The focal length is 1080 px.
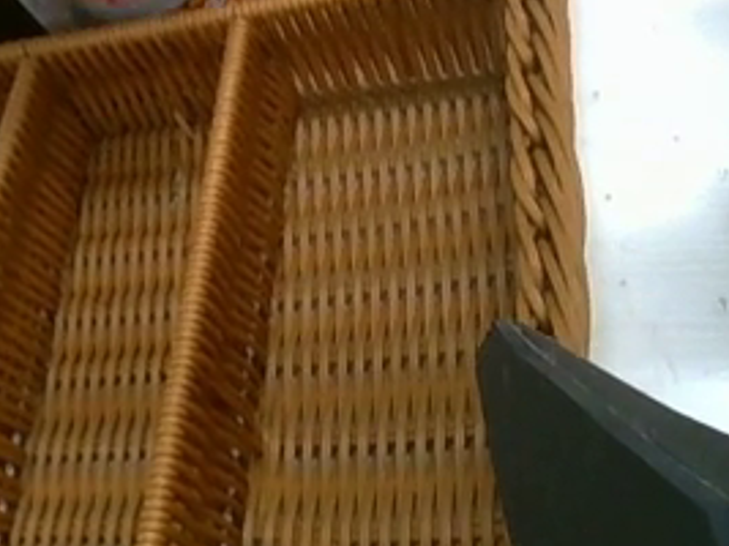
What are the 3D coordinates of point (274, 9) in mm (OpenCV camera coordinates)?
(-30, -86, 347)

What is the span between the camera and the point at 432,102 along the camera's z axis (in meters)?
0.38

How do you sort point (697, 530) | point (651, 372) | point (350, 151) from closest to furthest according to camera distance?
point (697, 530) → point (651, 372) → point (350, 151)

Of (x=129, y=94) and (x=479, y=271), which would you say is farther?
(x=129, y=94)

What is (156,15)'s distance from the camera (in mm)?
384

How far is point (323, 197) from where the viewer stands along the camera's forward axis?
0.37m

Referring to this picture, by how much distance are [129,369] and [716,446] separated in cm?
28.0

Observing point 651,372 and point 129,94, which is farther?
point 129,94

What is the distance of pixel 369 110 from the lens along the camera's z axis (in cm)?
38.3

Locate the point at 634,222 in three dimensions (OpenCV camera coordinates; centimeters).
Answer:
(8.1, -1.6, 34.3)

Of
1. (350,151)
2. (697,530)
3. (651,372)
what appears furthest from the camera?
(350,151)

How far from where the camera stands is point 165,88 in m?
0.39

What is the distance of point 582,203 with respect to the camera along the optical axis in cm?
28.1

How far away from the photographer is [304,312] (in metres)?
0.35

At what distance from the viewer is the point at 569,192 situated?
0.28m

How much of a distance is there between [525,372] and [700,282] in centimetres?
21.1

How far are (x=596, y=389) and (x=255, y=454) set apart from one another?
222 mm

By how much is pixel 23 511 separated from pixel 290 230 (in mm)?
128

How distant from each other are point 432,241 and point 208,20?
0.10 m

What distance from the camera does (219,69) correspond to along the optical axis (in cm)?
37.7

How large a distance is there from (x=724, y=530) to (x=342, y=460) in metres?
0.24

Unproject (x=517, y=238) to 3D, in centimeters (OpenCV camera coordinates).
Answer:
(3.8, -0.9, 28.2)
